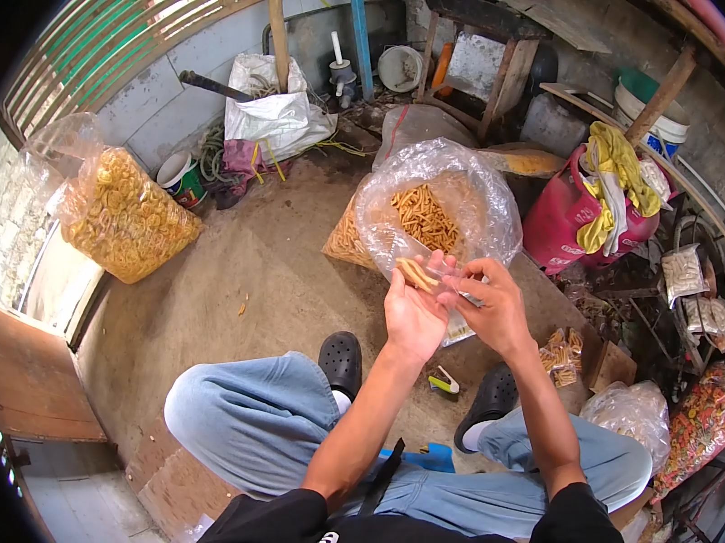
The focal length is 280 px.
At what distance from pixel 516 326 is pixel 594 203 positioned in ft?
1.245

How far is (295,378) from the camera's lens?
0.501 meters

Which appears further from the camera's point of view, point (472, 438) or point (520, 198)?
point (520, 198)

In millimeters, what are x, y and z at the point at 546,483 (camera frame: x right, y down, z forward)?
(281, 334, 265)

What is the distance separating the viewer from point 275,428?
0.320 meters

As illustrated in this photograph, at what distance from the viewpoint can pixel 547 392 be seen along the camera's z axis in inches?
11.08

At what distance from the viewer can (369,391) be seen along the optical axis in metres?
0.331

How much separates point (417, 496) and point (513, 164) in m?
0.799

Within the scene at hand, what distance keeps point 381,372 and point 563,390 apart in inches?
27.88

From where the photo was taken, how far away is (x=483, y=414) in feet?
1.892

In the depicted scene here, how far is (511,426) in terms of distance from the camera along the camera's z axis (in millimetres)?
479

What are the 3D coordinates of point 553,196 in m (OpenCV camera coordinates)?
(0.477, -0.197, 0.562)

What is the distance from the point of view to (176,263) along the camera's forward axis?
2.997 ft

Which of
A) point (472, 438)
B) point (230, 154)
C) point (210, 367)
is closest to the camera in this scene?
point (210, 367)

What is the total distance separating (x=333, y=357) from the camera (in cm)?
68.4

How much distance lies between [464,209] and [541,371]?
418mm

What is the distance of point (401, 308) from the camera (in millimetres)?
336

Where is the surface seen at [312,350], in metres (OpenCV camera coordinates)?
(-0.145, 0.223, 0.760)

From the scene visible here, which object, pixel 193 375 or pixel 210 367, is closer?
pixel 193 375

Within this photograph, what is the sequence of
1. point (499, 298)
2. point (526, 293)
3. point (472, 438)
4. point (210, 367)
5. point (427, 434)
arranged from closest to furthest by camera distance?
point (499, 298) < point (210, 367) < point (472, 438) < point (427, 434) < point (526, 293)

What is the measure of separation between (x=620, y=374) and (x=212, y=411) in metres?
1.024

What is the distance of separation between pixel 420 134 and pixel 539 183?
1.574ft
